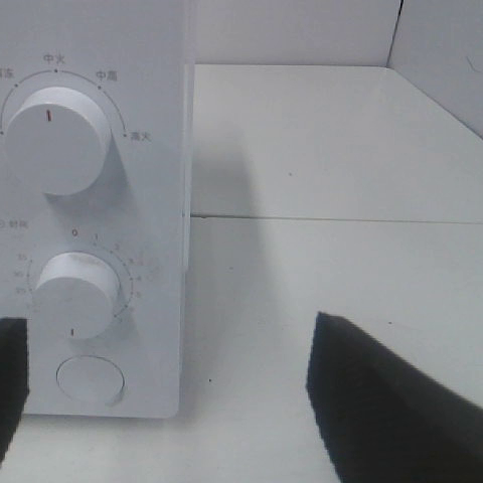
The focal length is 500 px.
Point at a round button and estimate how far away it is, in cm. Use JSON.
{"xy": [90, 380], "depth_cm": 26.5}
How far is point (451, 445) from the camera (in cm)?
6.8
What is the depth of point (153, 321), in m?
0.243
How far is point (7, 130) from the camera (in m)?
0.181
